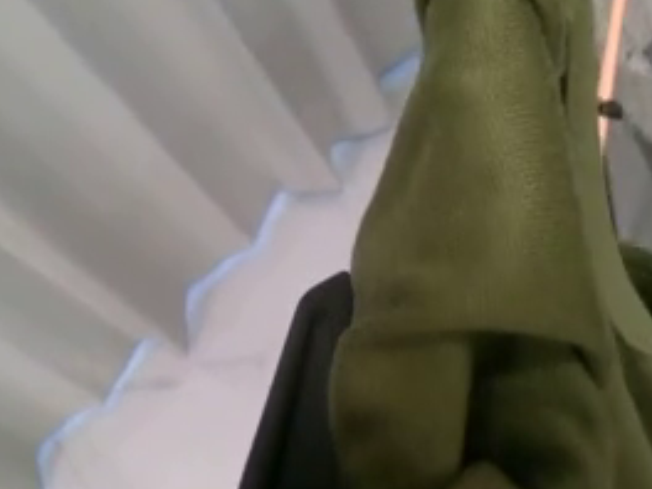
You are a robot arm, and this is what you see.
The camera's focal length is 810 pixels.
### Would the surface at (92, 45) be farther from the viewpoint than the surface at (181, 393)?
nope

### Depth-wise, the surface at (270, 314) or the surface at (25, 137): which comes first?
Looks like the surface at (25, 137).

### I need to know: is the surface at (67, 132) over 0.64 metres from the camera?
yep

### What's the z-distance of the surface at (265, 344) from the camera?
Estimated at 1.43 metres.

